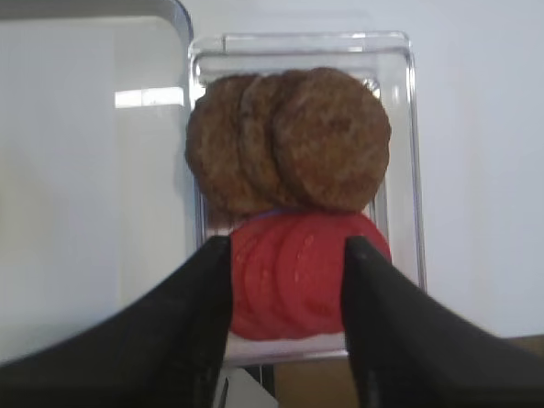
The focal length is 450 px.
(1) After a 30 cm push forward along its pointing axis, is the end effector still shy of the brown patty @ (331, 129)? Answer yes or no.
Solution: no
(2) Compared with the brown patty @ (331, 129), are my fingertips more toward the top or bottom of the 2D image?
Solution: bottom
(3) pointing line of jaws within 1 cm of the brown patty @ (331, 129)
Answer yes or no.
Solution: no
